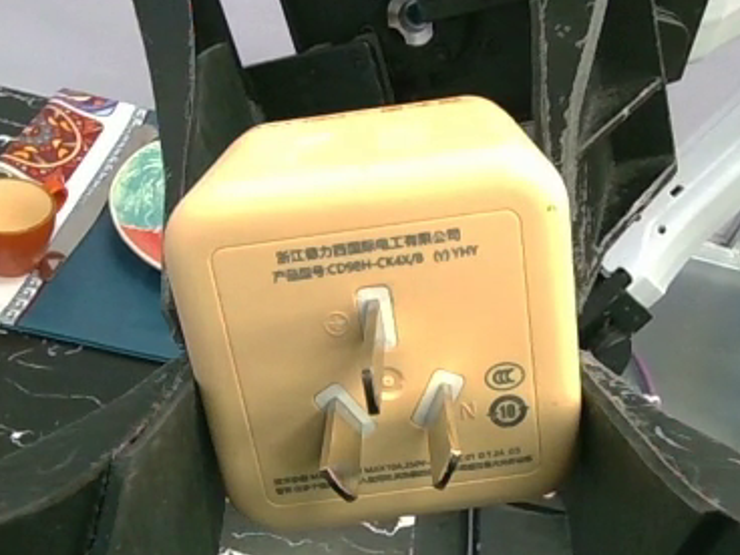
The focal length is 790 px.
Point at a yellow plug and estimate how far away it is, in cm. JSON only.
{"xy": [366, 262], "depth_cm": 10.7}
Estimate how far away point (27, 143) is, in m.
0.691
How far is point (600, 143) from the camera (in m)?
0.195
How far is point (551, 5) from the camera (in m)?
0.173
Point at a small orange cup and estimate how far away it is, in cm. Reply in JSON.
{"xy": [5, 216], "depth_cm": 55.0}
